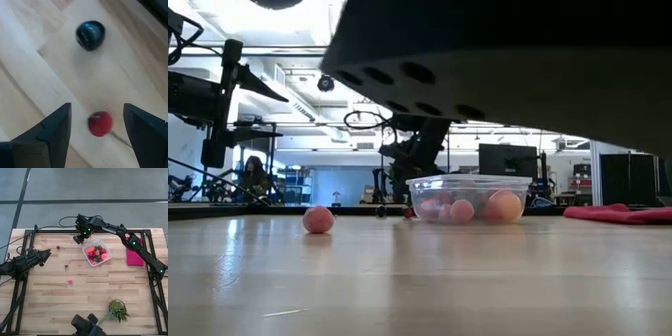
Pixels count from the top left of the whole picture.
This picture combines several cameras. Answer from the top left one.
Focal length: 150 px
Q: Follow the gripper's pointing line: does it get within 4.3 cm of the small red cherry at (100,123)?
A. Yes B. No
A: A
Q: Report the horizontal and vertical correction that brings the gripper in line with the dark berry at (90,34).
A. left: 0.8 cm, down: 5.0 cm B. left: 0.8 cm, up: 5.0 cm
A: B
